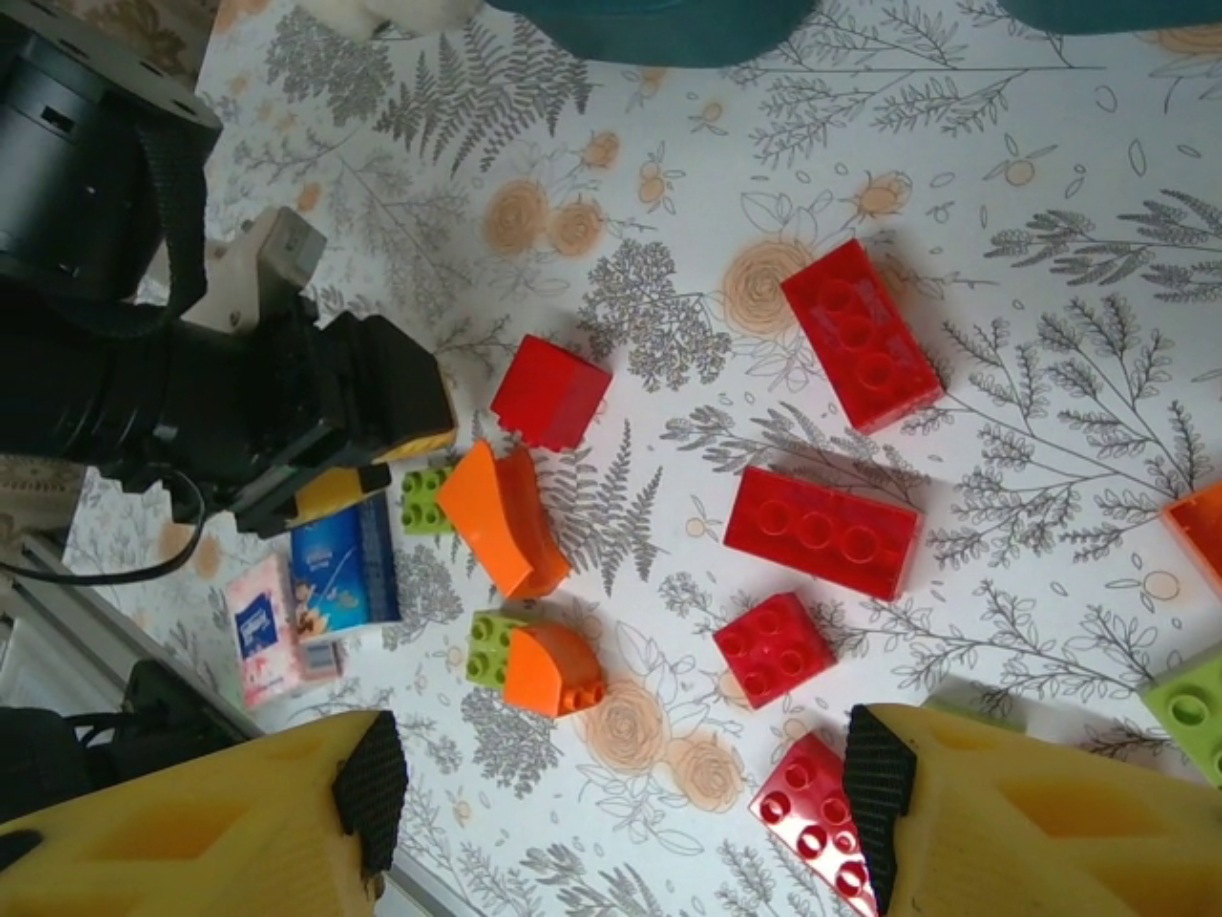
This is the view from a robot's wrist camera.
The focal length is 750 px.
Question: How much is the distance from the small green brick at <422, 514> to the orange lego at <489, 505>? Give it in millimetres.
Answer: 52 mm

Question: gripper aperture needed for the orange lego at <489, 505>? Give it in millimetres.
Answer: 37 mm

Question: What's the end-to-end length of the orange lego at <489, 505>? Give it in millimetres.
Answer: 70 mm

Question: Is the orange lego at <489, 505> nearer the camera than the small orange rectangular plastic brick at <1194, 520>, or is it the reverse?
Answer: The small orange rectangular plastic brick

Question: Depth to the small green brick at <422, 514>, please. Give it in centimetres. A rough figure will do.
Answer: 36 cm

